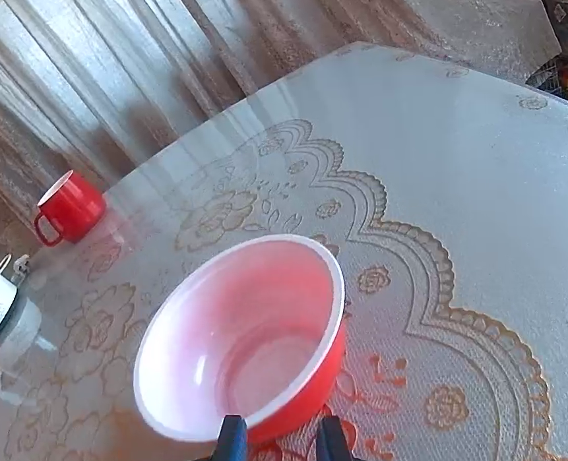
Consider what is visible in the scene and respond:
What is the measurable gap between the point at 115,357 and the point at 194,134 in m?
0.429

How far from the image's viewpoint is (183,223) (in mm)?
412

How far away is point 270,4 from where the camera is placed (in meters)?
1.418

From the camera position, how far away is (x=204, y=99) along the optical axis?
5.376ft

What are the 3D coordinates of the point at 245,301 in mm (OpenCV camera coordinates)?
(-22, 39, 222)

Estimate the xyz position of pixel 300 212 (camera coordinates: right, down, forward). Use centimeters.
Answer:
(1.3, -1.4, 31.9)

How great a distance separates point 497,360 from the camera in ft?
0.520

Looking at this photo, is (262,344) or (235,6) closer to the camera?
(262,344)

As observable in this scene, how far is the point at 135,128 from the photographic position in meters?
1.608

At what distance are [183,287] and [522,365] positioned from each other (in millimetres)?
179

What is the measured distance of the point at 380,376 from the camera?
0.182 m

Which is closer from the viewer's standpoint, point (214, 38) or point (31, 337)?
point (31, 337)

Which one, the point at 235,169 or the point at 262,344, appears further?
the point at 235,169

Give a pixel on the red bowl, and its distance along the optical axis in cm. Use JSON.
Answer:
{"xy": [243, 334], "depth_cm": 23.0}

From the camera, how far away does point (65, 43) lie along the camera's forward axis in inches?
53.31

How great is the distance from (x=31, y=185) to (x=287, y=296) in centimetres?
182.1

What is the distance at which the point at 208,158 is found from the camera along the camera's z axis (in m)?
0.519

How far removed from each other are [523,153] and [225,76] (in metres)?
1.541
